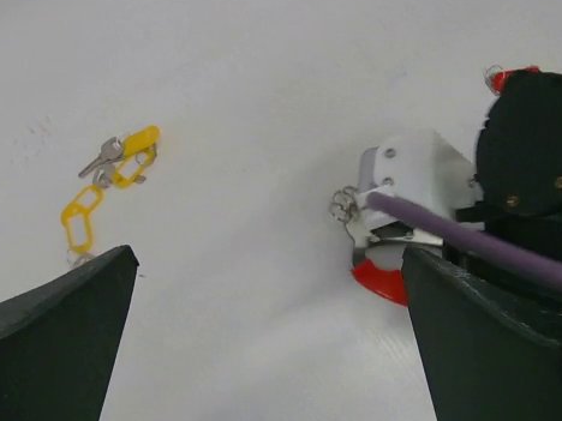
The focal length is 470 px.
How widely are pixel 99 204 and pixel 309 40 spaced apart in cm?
27.0

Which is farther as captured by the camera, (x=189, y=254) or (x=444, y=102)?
(x=444, y=102)

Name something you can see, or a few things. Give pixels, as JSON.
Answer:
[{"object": "small red key tag", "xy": [501, 82]}]

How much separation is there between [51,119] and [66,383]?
450 mm

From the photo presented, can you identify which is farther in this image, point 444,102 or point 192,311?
point 444,102

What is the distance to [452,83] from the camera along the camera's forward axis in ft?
1.50

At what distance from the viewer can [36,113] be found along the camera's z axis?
0.49m

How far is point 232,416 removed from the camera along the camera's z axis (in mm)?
378

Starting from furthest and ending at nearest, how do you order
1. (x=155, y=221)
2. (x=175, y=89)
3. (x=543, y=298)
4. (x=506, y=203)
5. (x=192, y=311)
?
(x=175, y=89)
(x=155, y=221)
(x=192, y=311)
(x=543, y=298)
(x=506, y=203)

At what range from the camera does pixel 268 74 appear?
0.48 meters

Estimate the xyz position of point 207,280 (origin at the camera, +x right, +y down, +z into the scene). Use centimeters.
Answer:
(-6.5, 6.1, 41.6)

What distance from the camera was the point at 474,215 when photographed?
0.26m

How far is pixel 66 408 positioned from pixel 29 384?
0.02 meters

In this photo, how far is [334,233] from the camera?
1.376 ft

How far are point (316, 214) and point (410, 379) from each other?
0.515 ft

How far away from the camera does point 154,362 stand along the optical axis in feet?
1.30

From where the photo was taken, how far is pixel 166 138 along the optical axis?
0.47 metres

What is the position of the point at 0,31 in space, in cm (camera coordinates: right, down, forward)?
(-32.6, -20.7, 53.1)
